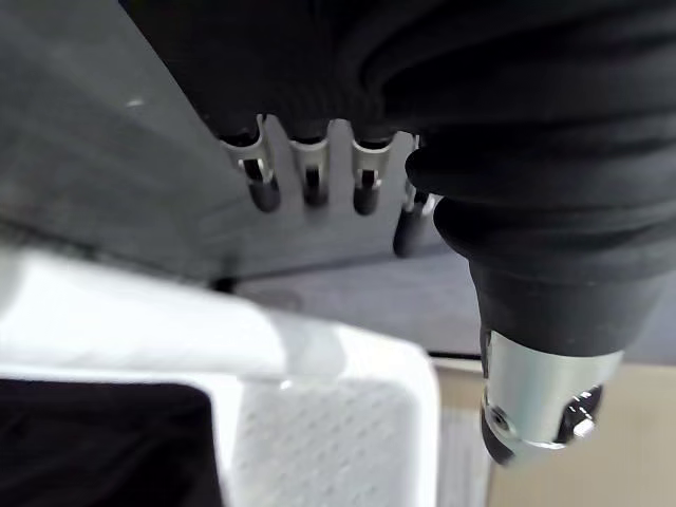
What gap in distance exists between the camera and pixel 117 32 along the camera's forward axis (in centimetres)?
13.8

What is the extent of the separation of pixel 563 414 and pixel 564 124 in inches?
2.85

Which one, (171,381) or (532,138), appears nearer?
(532,138)

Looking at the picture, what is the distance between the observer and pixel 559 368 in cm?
7.0

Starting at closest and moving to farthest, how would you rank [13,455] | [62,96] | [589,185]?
[589,185] → [13,455] → [62,96]

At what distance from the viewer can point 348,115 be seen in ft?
0.28

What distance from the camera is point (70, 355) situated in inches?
2.65

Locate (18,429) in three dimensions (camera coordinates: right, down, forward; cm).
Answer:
(-7.3, 3.7, 7.0)

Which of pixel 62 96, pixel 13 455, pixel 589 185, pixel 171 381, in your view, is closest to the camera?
pixel 589 185

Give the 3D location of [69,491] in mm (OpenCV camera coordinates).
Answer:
(-69, 57, 78)

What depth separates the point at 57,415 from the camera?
79mm

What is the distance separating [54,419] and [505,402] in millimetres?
117

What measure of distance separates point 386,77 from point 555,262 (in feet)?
0.15

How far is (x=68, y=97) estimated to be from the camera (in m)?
0.18

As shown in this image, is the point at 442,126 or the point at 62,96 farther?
the point at 62,96

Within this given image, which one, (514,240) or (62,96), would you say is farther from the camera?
(62,96)

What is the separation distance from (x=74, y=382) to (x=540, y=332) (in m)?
0.12

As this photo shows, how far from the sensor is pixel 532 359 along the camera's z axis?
0.240 feet

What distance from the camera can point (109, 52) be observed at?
14.8 cm

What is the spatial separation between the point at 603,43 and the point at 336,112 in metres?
0.06

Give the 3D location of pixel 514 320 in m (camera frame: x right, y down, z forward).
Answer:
(0.037, 0.013, 0.070)

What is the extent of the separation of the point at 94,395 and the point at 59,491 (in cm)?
2.4

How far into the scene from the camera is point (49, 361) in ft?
0.21
